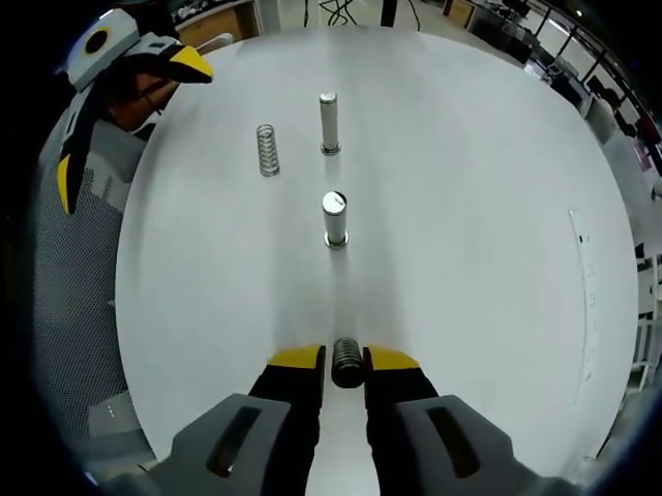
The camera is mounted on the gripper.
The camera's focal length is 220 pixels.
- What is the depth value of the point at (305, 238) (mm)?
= 154
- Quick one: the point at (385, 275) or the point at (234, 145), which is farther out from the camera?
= point at (234, 145)
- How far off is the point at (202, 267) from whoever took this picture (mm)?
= 149
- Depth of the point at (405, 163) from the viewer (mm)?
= 170
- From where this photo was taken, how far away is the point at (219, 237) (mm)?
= 155
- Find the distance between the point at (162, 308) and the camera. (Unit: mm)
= 140
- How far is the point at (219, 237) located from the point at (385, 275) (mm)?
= 129
